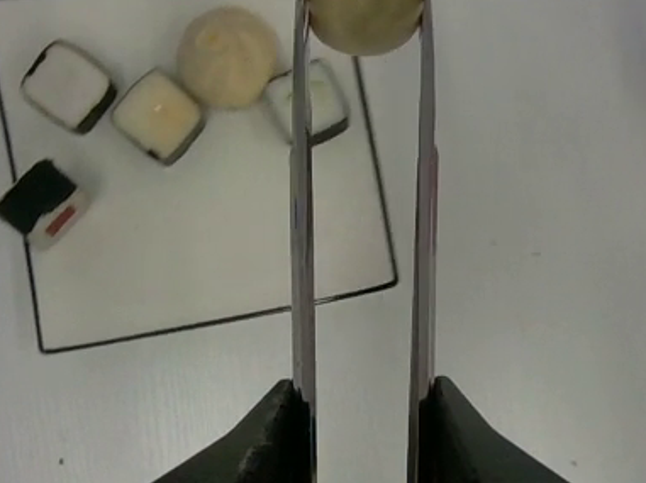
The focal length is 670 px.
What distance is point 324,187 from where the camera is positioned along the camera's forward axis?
419mm

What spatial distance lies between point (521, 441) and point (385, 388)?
0.094m

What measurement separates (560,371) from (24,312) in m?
0.337

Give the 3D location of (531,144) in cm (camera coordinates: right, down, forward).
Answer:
(13.7, -6.3, 43.5)

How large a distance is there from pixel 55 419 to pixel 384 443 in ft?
0.663

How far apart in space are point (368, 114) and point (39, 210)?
0.670ft

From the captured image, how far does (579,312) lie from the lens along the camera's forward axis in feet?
1.376

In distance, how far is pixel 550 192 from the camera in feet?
1.412

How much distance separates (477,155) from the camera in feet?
1.420

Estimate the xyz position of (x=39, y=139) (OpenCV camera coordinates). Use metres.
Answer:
(-0.170, -0.060, 0.419)

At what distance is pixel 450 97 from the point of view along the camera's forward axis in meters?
0.438

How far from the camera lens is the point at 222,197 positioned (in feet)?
1.374

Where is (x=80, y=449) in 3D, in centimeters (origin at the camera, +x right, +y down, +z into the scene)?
(-14.8, 12.7, 40.2)

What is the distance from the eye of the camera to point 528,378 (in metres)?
0.413

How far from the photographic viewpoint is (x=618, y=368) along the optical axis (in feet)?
1.360

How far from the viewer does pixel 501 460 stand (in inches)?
3.63

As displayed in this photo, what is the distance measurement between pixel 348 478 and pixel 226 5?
11.96 inches

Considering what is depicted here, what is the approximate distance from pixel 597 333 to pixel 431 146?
0.162 meters

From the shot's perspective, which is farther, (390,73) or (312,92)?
(390,73)

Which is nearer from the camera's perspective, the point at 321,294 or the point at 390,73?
the point at 321,294
